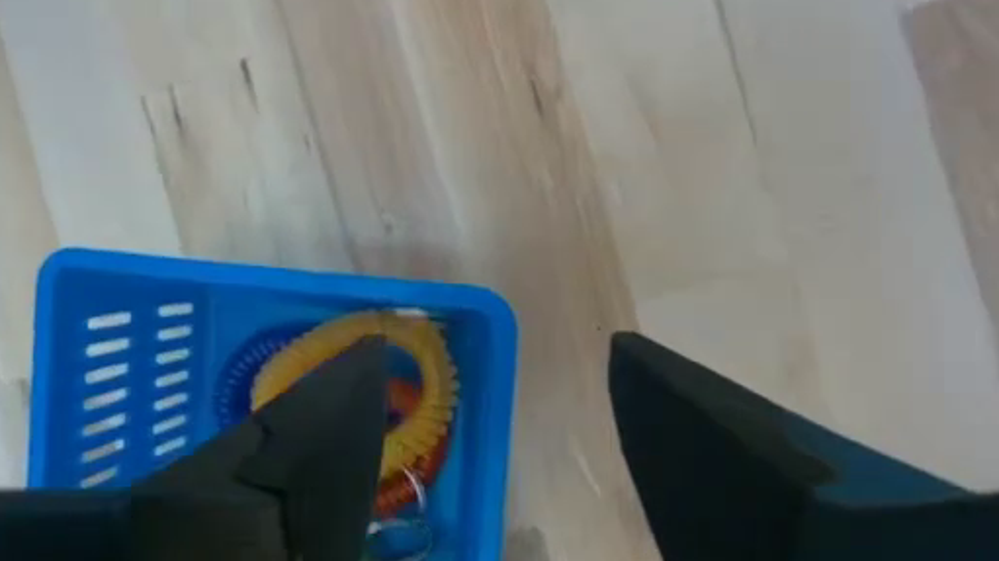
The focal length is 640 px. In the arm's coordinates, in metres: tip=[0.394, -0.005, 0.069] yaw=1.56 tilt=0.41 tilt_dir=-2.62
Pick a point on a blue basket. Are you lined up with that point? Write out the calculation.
Blue basket: pixel (151, 321)
Where the gripper would land: (542, 314)
Offset right in the image: about -0.109 m
Offset up in the image: about -0.001 m
Image right, in the arm's axes = (cos(yaw), sin(yaw)) = (cos(1.56), sin(1.56)) = (0.011, 1.000)
Image up, in the arm's axes = (-sin(yaw), cos(yaw)) = (-1.000, 0.011)
Move = offset right * image right + offset up * image up = -0.109 * (0.011, 1.000) + (-0.001) * (-1.000, 0.011) = (0.000, -0.109) m
Goal = tip + move = (0.394, -0.005) + (0.000, -0.109) = (0.394, -0.114) m
Length of the move = sqrt(0.000^2 + (-0.109)^2) = 0.109 m
Lined up (within 0.02 m)? 0.109 >= 0.02, so no
